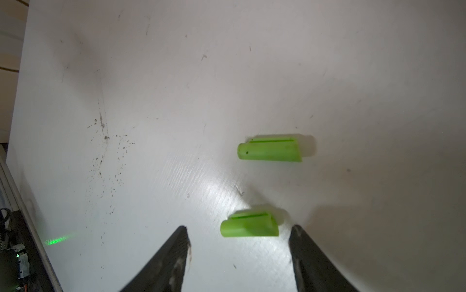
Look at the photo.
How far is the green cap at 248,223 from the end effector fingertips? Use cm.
1.5 centimetres
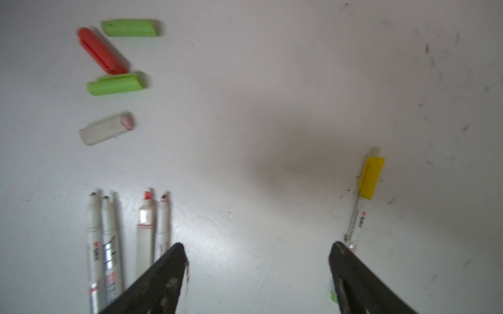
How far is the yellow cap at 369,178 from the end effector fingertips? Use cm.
14.3 centimetres
